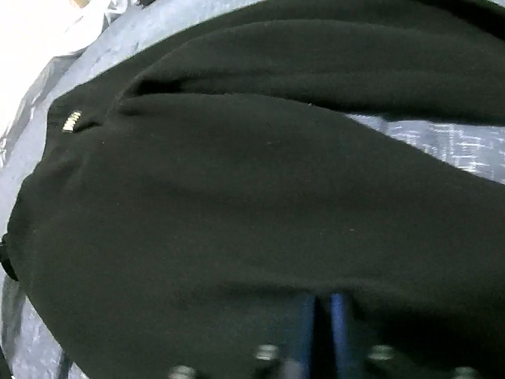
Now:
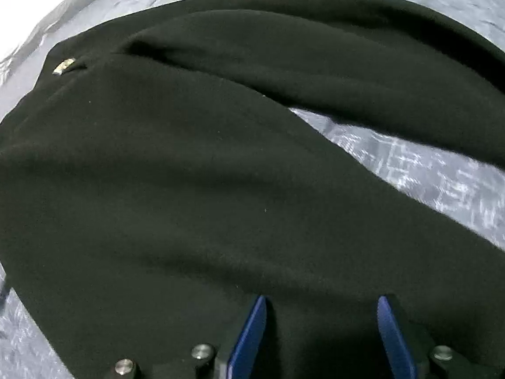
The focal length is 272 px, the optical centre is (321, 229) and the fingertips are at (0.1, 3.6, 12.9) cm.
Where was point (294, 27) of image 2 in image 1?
[317, 29]
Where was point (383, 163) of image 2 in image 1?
[446, 152]
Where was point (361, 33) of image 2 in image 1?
[392, 20]
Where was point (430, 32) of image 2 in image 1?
[454, 7]
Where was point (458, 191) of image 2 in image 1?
out of view
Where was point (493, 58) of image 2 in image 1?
out of view
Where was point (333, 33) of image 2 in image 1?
[360, 26]
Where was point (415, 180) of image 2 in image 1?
[483, 163]
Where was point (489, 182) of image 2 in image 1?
out of view
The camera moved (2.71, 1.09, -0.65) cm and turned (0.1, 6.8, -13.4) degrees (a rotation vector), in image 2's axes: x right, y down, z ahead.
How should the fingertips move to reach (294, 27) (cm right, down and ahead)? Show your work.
Match in image 1: (317, 29)
Lens distortion: too large to triangulate
Depth by eye ~ 14.6 cm
Right of the camera ~ -1.8 cm
Down from the camera ~ -13.7 cm
From the fingertips = (right, down, depth) - fingertips = (-1.8, -13.7, 14.6) - (0.1, 3.6, 12.9) = (-1.9, -17.3, 1.7) cm
Between the fingers? no
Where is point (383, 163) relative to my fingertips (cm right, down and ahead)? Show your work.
Match in image 1: (446, 152)
Lens distortion: too large to triangulate
Depth by eye ~ 14.8 cm
Right of the camera ~ 3.5 cm
Down from the camera ~ -3.8 cm
From the fingertips = (right, down, depth) - fingertips = (3.5, -3.8, 14.8) - (0.1, 3.6, 12.9) = (3.4, -7.4, 1.9) cm
Between the fingers? no
